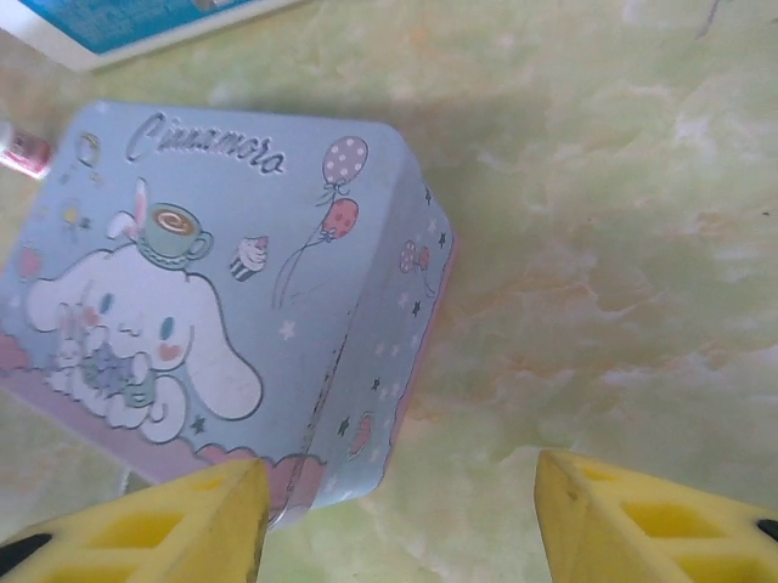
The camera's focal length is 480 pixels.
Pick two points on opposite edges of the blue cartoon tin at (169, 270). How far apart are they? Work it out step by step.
True size ~ 18.2 cm
Edge pixels: (27, 223), (420, 354)
Apparent size = sqrt((420 - 27)**2 + (354 - 223)**2) = 414 px
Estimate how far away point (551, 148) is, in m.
0.206
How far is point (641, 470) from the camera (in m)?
0.163
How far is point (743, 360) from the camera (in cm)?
16.0
